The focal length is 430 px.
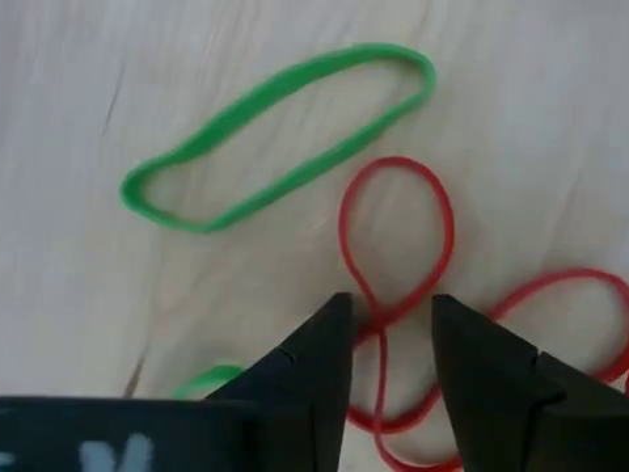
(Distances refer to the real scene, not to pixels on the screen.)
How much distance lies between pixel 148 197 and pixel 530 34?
8.6 cm

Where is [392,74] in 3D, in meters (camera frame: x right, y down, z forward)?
(0.016, -0.033, 0.084)

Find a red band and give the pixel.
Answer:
(396, 249)

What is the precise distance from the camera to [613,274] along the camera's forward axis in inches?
3.27

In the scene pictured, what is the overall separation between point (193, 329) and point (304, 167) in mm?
46

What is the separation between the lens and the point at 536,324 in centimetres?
8.7

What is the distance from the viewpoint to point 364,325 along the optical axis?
9.3 centimetres

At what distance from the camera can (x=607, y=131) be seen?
0.261 feet

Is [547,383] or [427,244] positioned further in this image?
[427,244]

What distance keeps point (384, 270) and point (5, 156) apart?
0.090m

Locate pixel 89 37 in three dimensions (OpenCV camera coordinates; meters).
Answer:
(-0.048, -0.042, 0.093)

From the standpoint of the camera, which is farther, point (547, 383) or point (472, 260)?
point (472, 260)

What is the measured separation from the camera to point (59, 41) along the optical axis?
9.4 centimetres

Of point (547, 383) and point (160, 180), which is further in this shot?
point (160, 180)

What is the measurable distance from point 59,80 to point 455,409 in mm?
110

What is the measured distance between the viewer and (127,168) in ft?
0.316

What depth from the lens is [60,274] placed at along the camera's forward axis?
0.103m

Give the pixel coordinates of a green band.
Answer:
(271, 131)

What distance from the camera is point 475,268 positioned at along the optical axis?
0.287 ft
